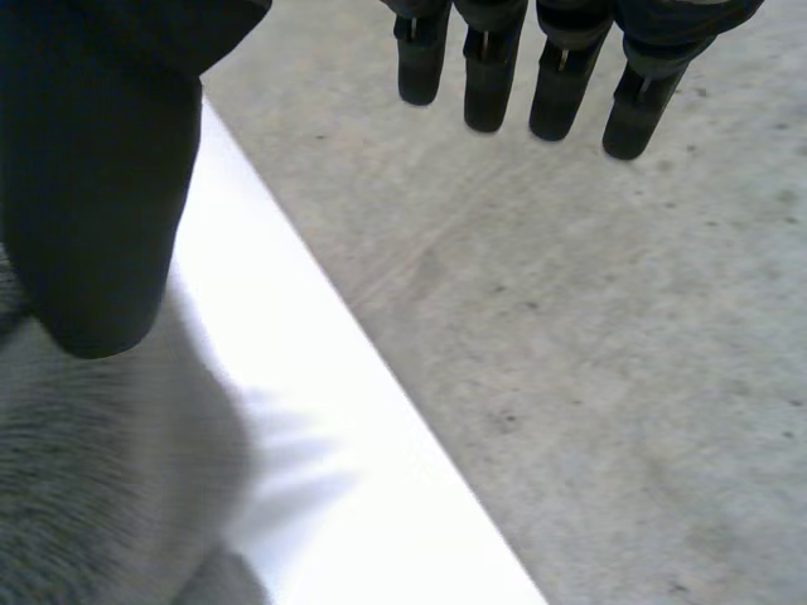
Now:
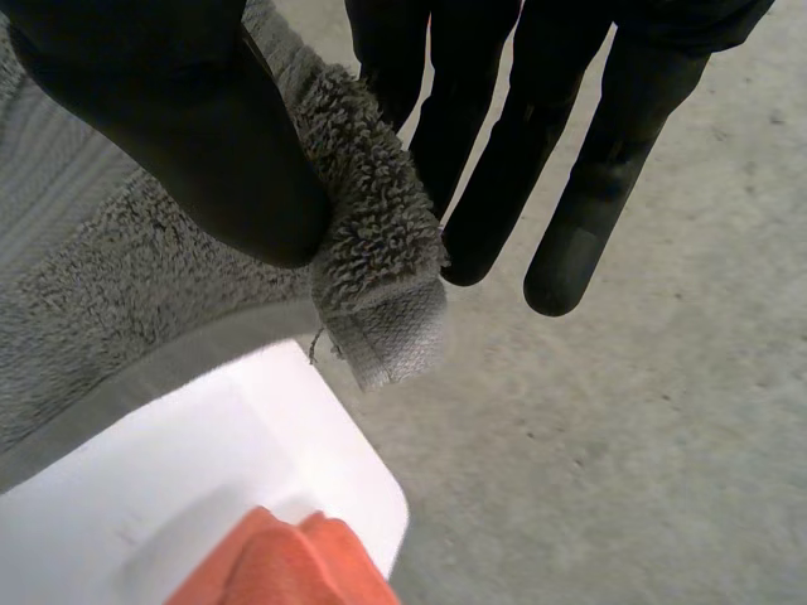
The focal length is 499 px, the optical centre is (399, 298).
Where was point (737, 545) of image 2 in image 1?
out of view
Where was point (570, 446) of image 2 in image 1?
out of view
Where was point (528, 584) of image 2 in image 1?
out of view
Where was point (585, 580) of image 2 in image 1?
out of view
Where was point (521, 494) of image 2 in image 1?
out of view
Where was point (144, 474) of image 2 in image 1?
out of view
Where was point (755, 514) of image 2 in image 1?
out of view
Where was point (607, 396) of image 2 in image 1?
out of view
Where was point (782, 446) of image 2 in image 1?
out of view
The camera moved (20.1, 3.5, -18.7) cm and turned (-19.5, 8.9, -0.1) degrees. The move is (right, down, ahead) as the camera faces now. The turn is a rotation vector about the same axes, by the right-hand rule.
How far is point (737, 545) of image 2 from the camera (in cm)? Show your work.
Match in image 1: out of view, so can't triangulate
Estimated depth: about 60.0 cm
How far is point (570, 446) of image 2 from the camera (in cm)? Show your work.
Match in image 1: out of view, so can't triangulate
Estimated depth: about 65.1 cm
